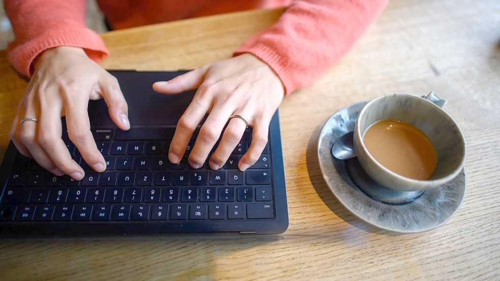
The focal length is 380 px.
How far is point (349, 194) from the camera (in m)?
0.38
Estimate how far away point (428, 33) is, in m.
0.53
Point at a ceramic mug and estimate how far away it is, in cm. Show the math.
Position in the image: (427, 125)
Edge pixels: (358, 117), (465, 157)
Span in pixels = √((465 - 358)² + (157 - 117)²) = 114 px
True span ≈ 11.0 cm
Depth = focal length × true span / span in pixels = 380 × 11.0 / 114 = 36.7 cm
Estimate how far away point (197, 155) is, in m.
0.39
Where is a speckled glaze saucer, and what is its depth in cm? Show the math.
Position in the image: (379, 195)
Edge pixels: (318, 145), (442, 223)
Span in pixels = √((442 - 318)² + (223 - 145)²) = 146 px
True span ≈ 14.5 cm
Depth = focal length × true span / span in pixels = 380 × 14.5 / 146 = 37.7 cm
